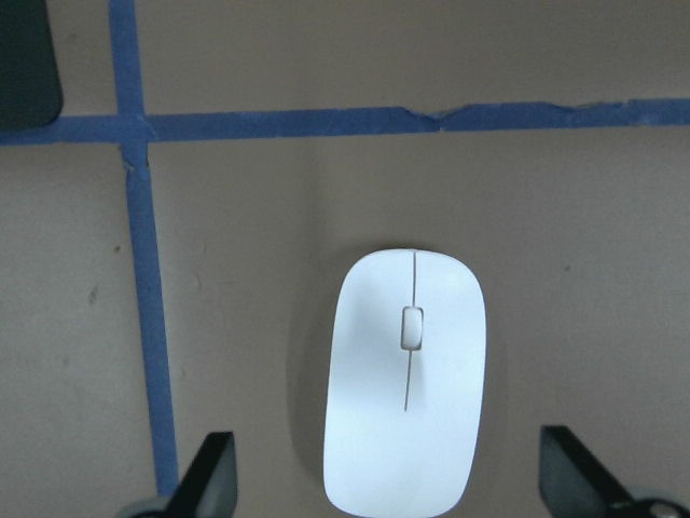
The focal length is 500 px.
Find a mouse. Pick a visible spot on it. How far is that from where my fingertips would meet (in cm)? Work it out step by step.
Where the fingertips would meet: at (384, 439), depth: about 16.0 cm
Mouse: at (408, 345), depth: about 18.5 cm
Ahead = object depth - fingertip depth = 18.5 - 16.0 = 2.5 cm
Right of the fingertips: about 1.1 cm
Down from the fingertips: about -2.6 cm
Straight-line distance = sqrt(ahead^2 + right^2 + down^2) = sqrt(2.5^2 + 1.1^2 + (-2.6)^2) = 3.8 cm
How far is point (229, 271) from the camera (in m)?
0.200
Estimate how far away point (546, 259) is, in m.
0.200
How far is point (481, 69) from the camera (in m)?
0.187
